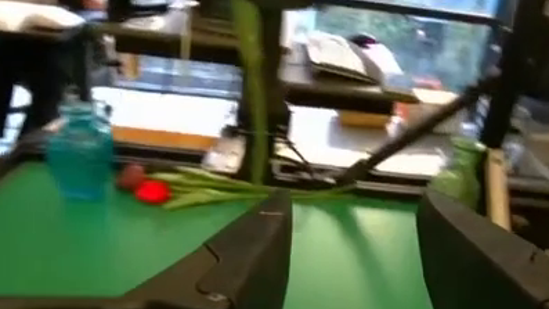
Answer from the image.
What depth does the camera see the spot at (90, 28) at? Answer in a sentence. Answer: Its depth is about 208.9 centimetres.
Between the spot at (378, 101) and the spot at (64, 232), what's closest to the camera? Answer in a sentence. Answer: The spot at (64, 232) is in front.
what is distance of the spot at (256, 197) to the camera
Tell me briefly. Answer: Depth: 70.2 centimetres.
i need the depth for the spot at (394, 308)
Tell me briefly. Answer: 50.9 centimetres, roughly.
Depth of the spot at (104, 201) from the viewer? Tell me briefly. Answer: Depth: 65.8 centimetres.
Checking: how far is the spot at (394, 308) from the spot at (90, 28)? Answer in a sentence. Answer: It comes to 200.0 centimetres.
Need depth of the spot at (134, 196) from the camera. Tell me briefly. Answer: About 67.8 centimetres.
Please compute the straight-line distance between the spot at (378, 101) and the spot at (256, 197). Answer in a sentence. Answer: They're about 49.5 centimetres apart.
